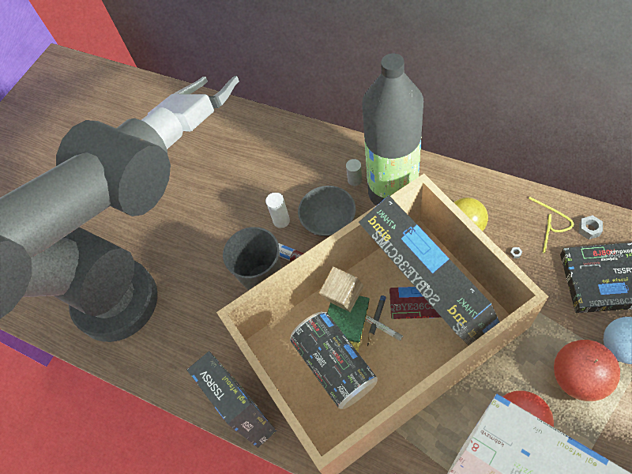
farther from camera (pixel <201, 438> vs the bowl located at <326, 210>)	Pixel <201, 438>
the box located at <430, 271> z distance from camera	77 cm
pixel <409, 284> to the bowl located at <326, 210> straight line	20 cm
